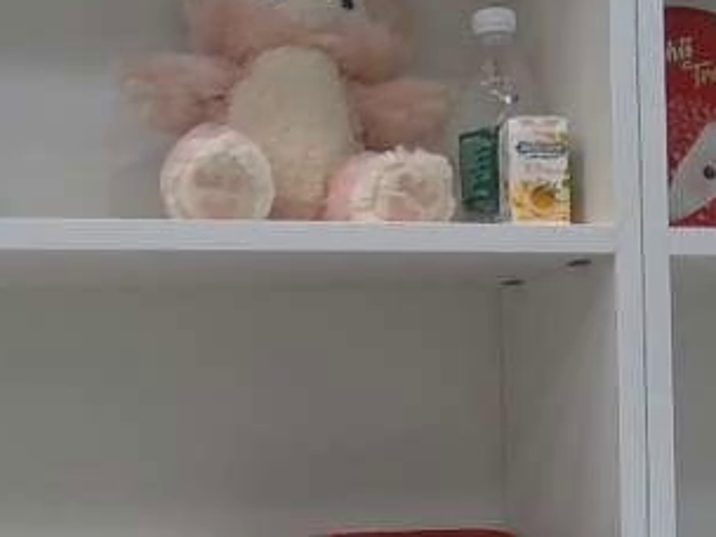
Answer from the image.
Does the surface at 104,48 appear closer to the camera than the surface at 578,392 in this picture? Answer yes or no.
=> no
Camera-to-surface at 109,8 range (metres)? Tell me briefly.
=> Close to 0.788 metres.
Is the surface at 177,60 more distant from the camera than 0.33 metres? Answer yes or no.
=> yes
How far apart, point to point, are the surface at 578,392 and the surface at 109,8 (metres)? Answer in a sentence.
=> My estimate is 0.491 metres.
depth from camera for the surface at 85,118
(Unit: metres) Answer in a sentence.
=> It's about 0.774 metres away.
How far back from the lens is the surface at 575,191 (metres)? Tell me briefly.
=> 0.647 metres or so.
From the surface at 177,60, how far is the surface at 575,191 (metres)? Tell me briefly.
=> Around 0.304 metres, point to point.
